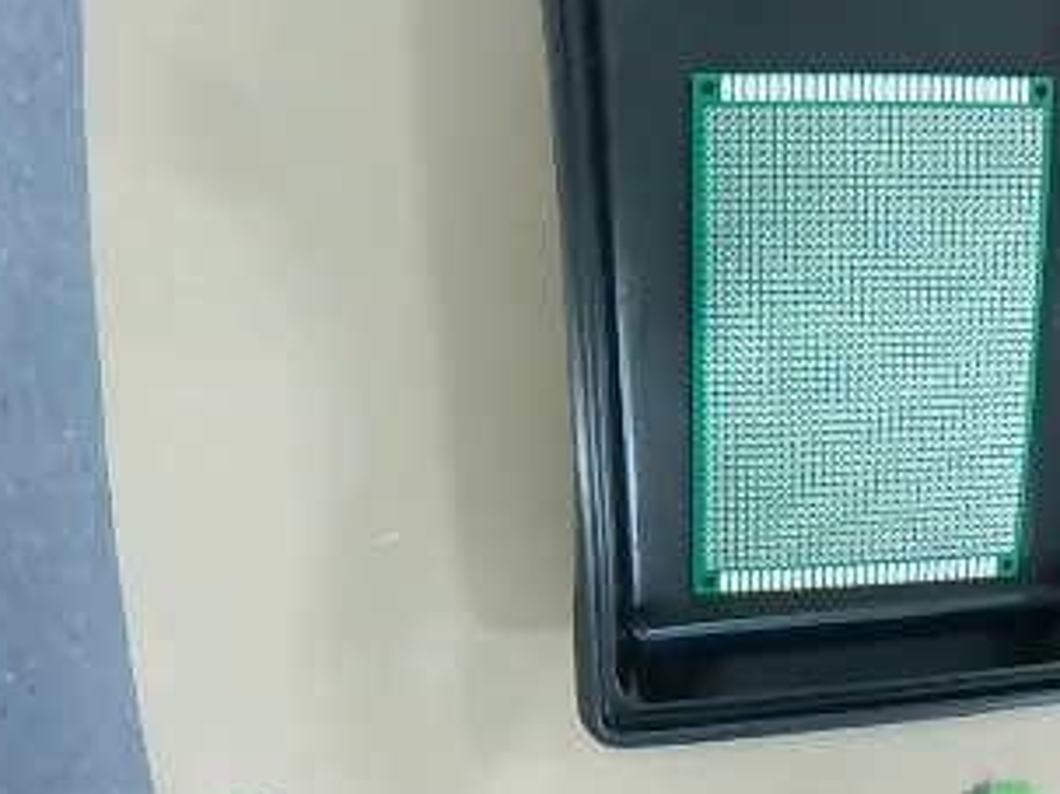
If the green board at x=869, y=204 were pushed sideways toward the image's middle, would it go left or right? left
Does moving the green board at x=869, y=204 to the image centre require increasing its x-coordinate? no
